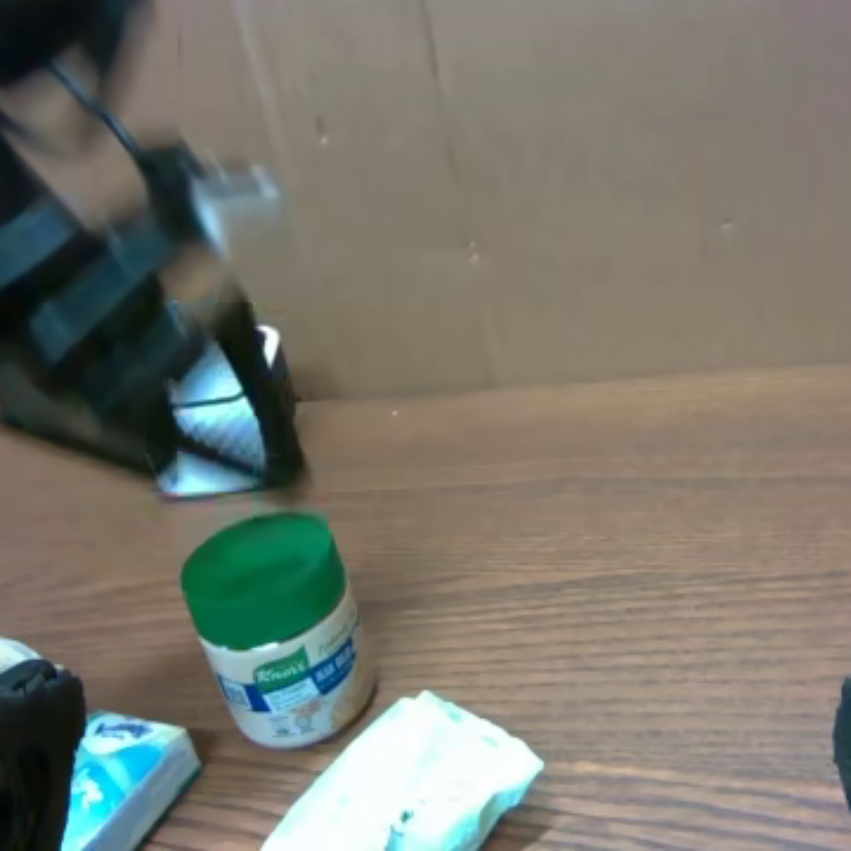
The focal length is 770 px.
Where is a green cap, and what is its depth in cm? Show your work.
Position in the image: (261, 577)
Edges: (191, 608), (337, 553)
Size in pixels = sqrt((337 - 191)^2 + (608 - 553)^2) = 156 px
Actual size ≈ 6.1 cm
Distance = focal length * actual size / size in pixels = 770 * 6.1 / 156 = 30.1 cm
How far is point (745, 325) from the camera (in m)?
0.589
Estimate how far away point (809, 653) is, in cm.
33.1
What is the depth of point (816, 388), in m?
0.551
